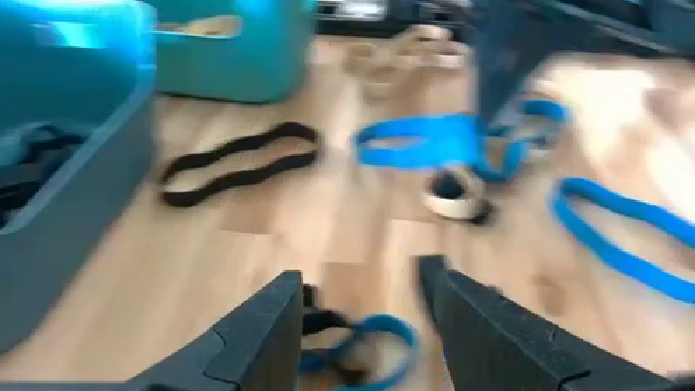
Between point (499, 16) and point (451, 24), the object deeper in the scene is point (451, 24).
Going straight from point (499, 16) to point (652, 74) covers forty-one centimetres.
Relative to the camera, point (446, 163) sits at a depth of thirty-seven centimetres.
